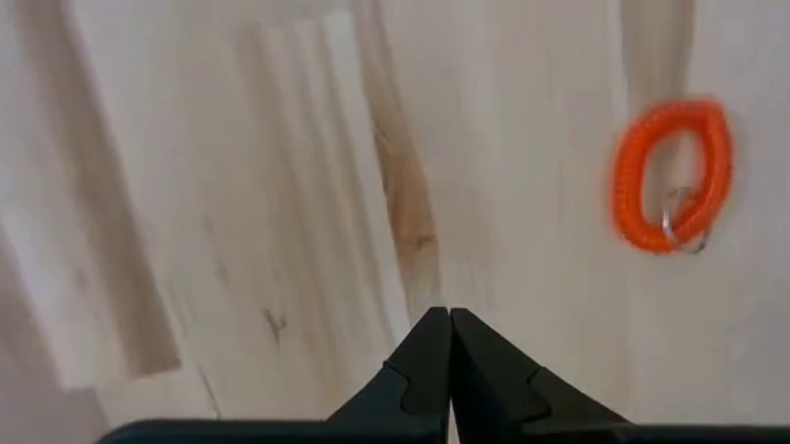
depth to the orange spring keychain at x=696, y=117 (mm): 157
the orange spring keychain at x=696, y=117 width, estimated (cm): 4.2
